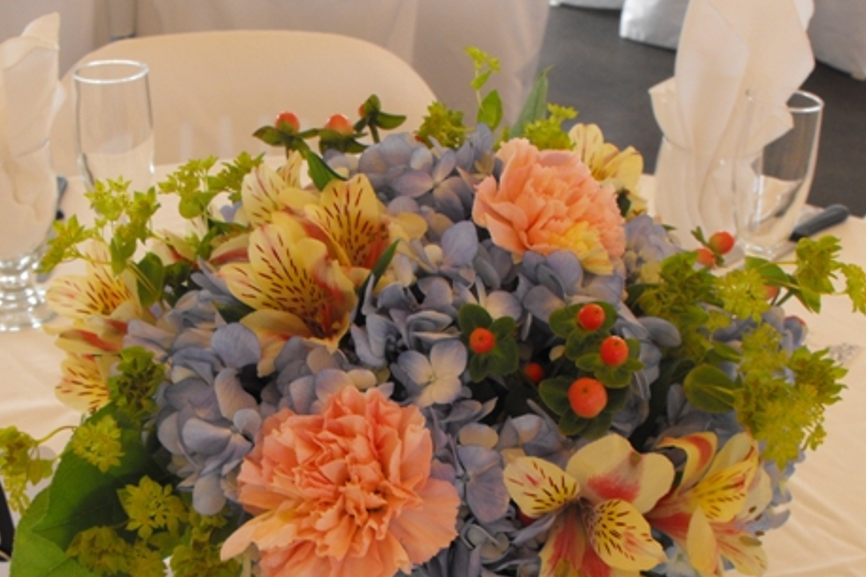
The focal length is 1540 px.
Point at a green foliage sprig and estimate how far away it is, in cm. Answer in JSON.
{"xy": [759, 349], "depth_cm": 60.0}
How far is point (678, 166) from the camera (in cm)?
102.8
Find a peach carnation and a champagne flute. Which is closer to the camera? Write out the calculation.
Peach carnation: pixel (342, 498), depth ≈ 56.6 cm
Champagne flute: pixel (774, 174), depth ≈ 100.7 cm
Depths: 56.6 < 100.7
Closer: peach carnation
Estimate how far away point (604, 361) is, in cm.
58.2
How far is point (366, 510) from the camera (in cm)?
56.8
